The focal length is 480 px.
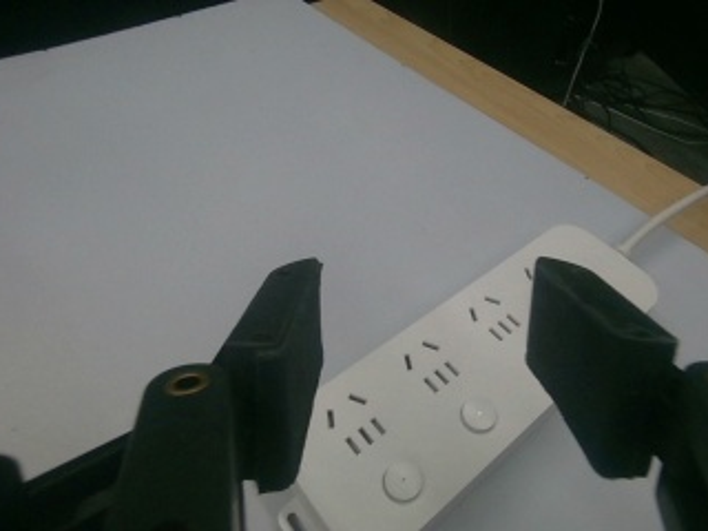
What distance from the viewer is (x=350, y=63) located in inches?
17.10

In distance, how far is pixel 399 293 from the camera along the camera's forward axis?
273 millimetres

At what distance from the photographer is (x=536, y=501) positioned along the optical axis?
20.5 cm

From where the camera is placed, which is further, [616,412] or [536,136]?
[536,136]

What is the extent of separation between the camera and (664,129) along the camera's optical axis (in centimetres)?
159.3

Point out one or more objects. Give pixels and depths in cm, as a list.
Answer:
- power strip (459,388): 20.2 cm

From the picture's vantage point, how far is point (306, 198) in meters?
0.320

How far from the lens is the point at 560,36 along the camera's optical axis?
1619 mm

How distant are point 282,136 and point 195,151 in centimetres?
6.3

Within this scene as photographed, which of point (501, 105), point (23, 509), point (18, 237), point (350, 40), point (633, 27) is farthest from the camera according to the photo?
point (633, 27)

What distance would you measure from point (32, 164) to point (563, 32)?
174.4 cm

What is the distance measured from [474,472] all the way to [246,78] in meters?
0.360

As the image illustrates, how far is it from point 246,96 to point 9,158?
171mm

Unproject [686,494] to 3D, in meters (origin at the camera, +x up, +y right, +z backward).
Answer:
(-0.030, 0.044, -0.061)

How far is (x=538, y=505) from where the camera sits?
20.4 centimetres

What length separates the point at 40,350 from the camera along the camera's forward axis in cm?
24.3

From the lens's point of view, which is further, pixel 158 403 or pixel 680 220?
pixel 680 220

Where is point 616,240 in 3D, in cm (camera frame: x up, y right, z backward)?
(1.6, 17.0, -30.3)
